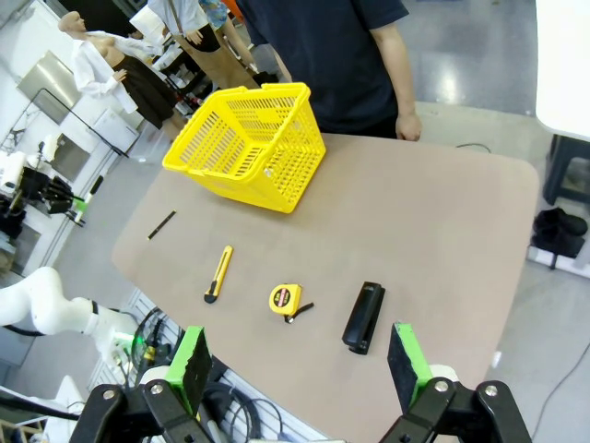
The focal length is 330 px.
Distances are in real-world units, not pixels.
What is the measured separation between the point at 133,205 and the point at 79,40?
1.705 meters

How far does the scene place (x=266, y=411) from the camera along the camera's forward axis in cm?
70.3

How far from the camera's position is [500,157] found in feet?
1.860

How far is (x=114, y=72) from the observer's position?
1890 mm

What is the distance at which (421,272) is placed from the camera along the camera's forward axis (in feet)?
1.797

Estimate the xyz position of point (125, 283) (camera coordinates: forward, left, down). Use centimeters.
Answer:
(250.6, 139.4, 44.5)

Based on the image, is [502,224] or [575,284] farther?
[575,284]

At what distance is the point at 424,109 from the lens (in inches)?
74.73

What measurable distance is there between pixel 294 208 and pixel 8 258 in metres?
4.050

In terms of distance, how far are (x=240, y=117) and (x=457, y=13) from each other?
8.427 feet

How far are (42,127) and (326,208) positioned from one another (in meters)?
4.013

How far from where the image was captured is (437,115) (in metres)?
1.833

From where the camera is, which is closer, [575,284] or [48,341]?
[575,284]

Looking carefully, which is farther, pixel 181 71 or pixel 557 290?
pixel 181 71

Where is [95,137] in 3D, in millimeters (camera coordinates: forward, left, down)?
(3573, 2492, -1145)

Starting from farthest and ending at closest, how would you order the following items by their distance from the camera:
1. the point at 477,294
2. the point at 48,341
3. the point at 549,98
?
the point at 48,341
the point at 549,98
the point at 477,294

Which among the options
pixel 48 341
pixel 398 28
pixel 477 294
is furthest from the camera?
pixel 48 341

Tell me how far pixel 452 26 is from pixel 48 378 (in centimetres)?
497.5

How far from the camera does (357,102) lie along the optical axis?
891mm

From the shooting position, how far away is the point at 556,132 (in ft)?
1.761

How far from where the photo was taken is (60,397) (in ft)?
3.295

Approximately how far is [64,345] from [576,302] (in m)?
3.872

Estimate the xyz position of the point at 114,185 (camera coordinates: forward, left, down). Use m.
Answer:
(3.558, 2.130, -0.517)
